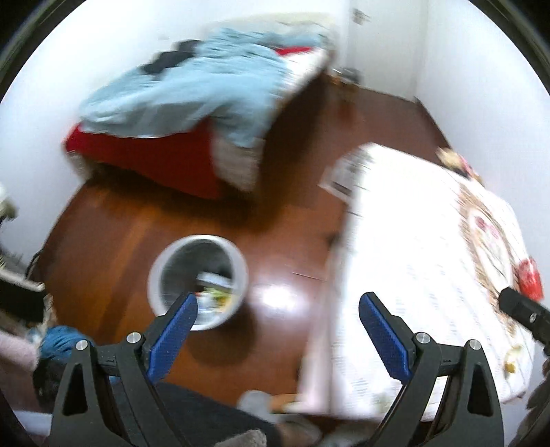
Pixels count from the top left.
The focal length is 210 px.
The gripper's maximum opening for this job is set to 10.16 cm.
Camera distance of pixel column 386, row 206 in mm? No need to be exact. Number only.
353
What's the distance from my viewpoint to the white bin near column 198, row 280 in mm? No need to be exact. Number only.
616
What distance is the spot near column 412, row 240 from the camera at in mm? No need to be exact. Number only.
310
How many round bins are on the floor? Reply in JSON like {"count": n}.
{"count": 1}
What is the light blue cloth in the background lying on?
The bed
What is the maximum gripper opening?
The maximum gripper opening is 10.16 cm.
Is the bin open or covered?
The bin is open at the top.
